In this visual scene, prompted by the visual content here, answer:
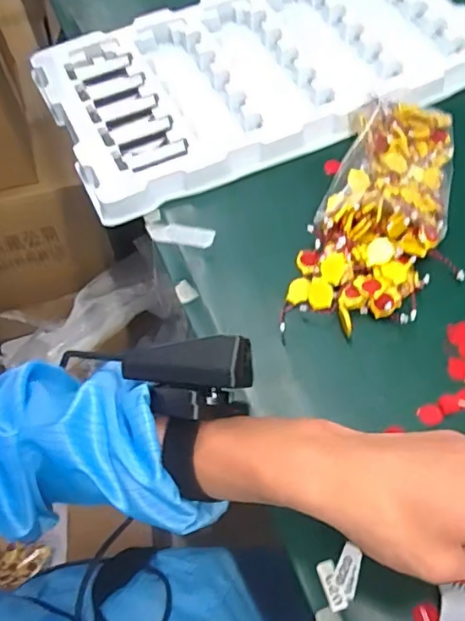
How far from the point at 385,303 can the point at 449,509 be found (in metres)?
0.21

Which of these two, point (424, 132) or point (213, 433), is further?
point (424, 132)

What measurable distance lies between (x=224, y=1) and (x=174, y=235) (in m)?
0.32

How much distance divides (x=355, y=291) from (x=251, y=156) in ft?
0.59

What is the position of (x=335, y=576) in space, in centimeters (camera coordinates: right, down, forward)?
(6.5, 16.8, 30.4)

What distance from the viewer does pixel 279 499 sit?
258mm

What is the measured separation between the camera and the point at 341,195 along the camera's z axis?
473 millimetres

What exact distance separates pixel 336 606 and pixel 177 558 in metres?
0.26

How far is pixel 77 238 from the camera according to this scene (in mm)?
926

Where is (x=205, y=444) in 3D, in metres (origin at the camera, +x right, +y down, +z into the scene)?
(-0.014, 0.074, 0.281)

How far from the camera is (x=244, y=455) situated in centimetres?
27.0

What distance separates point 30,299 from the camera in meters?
0.99

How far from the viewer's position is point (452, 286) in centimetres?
42.7

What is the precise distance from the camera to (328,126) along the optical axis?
537mm

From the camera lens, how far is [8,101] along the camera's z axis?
1044 millimetres

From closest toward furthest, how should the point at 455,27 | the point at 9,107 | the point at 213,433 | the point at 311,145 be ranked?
the point at 213,433, the point at 311,145, the point at 455,27, the point at 9,107

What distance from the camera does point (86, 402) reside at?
31.2 centimetres

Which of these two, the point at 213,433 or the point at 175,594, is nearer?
the point at 213,433

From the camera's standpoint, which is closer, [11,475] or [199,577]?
[11,475]

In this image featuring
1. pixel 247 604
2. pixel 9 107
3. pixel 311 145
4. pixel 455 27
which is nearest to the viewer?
pixel 247 604

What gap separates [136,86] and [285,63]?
155 mm

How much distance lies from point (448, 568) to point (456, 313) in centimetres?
22.9

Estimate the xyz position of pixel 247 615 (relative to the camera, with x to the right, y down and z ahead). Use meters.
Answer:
(0.014, 0.295, 0.463)
